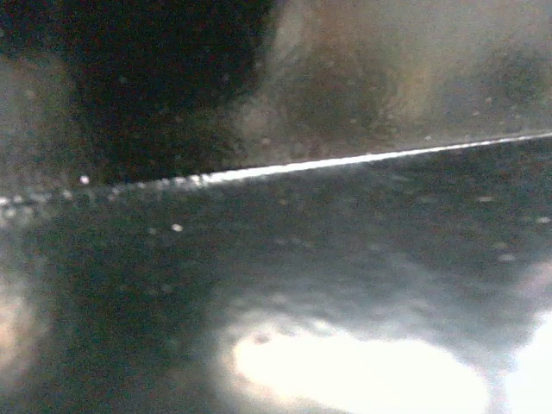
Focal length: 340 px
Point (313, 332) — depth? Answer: approx. 3.2 cm
